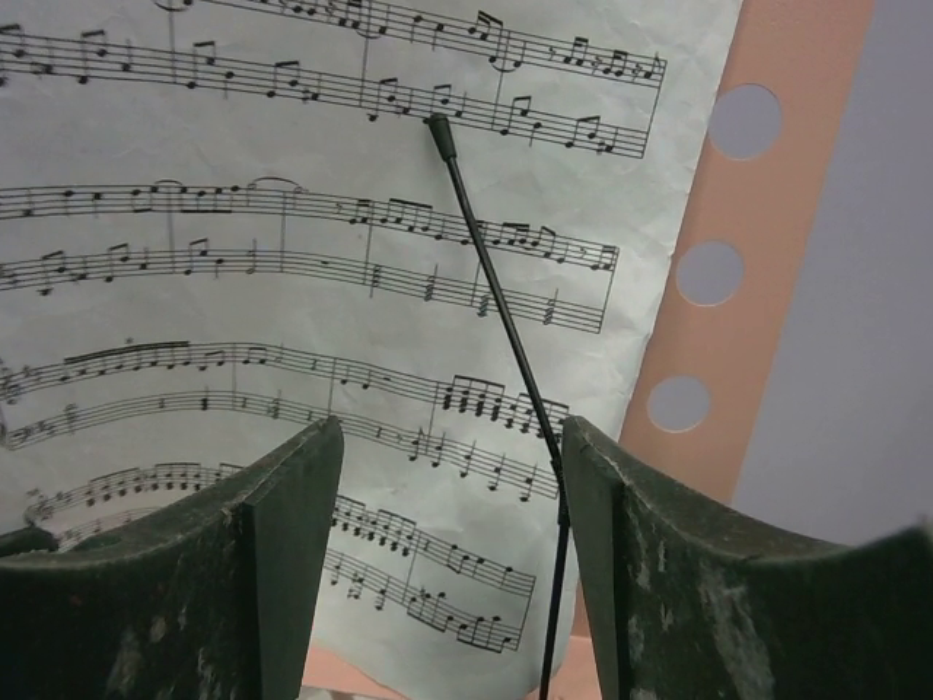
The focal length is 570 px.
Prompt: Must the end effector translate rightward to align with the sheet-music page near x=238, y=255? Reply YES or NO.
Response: NO.

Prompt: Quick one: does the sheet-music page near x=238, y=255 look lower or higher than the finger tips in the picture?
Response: Higher.

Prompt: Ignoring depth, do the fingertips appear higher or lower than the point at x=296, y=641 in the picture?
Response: Higher.

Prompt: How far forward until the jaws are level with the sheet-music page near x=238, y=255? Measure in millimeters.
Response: 55 millimeters.

